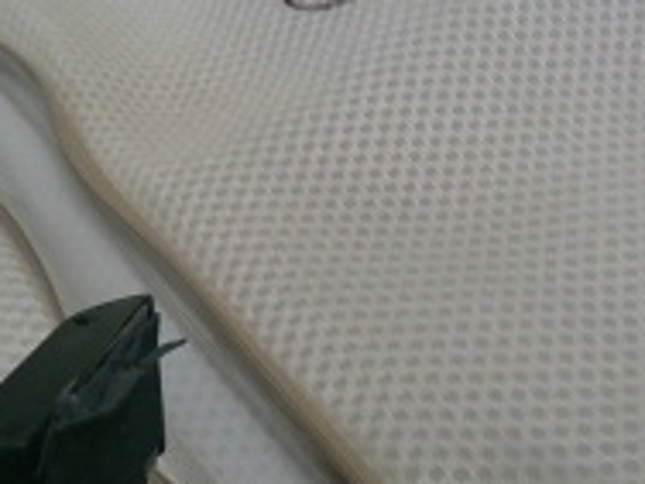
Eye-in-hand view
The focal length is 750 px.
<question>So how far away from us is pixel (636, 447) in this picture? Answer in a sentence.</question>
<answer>From where the picture was taken, pixel (636, 447) is about 12.4 centimeters away.</answer>
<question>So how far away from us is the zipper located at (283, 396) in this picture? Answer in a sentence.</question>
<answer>From where the picture was taken, the zipper located at (283, 396) is about 13.7 centimeters away.</answer>
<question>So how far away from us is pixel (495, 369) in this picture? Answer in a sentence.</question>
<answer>From where the picture was taken, pixel (495, 369) is about 13.6 centimeters away.</answer>
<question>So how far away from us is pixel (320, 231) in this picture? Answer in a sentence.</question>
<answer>From where the picture was taken, pixel (320, 231) is about 16.3 centimeters away.</answer>
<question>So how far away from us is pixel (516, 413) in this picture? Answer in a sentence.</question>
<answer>From where the picture was taken, pixel (516, 413) is about 13.0 centimeters away.</answer>
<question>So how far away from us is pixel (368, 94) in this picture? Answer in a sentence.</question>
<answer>From where the picture was taken, pixel (368, 94) is about 19.0 centimeters away.</answer>
